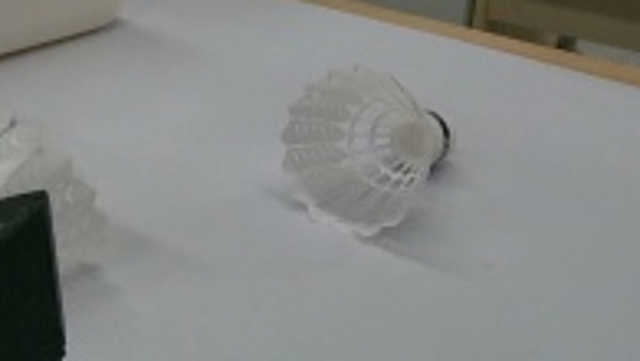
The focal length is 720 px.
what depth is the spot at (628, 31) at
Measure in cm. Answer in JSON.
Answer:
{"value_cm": 140.7}
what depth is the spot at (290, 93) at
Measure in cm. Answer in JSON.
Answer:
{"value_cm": 39.0}
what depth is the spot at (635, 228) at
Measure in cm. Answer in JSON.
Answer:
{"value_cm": 28.2}
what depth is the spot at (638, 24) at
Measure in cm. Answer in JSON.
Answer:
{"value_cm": 139.2}
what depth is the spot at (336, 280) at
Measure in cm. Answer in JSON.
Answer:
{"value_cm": 24.5}
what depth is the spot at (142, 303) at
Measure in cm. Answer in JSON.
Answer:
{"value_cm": 22.9}
